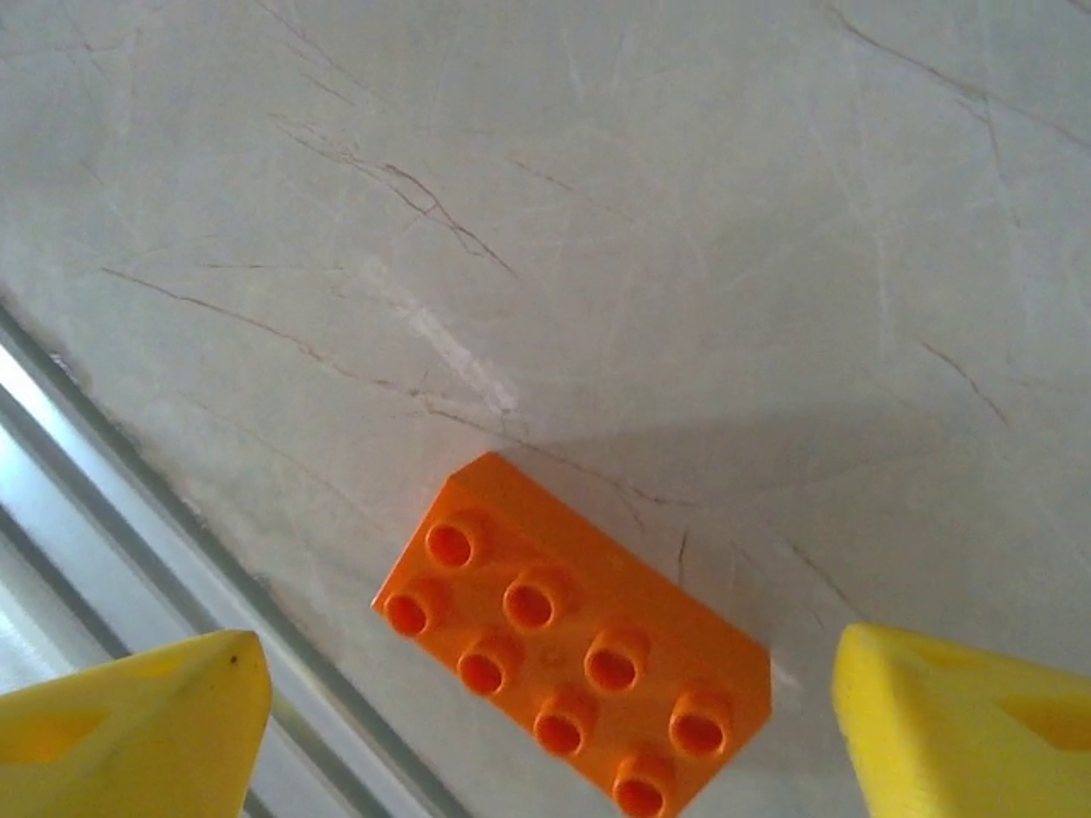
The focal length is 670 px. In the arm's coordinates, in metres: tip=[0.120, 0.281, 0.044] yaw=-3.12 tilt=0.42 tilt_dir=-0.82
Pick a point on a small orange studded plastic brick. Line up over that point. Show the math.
Small orange studded plastic brick: at (631, 682)
Spot straight below the gripper: (575, 614)
Error right in the image ≈ 0.010 m
Error up in the image ≈ -0.009 m
Image right, in the arm's axes = (cos(yaw), sin(yaw)) = (cos(-3.12), sin(-3.12)) = (-1.000, -0.022)
Image up, in the arm's axes = (-sin(yaw), cos(yaw)) = (0.022, -1.000)
Move = error right × image right + error up × image up = 0.010 × (-1.000, -0.022) + (-0.009) × (0.022, -1.000) = (-0.010, 0.009) m
Goal = tip + move = (0.120, 0.281) + (-0.010, 0.009) = (0.110, 0.290) m
Distance to move = √((-0.010)² + 0.009²) = 0.013 m
Lined up before moving (within 0.02 m)? 0.013 < 0.02, so yes
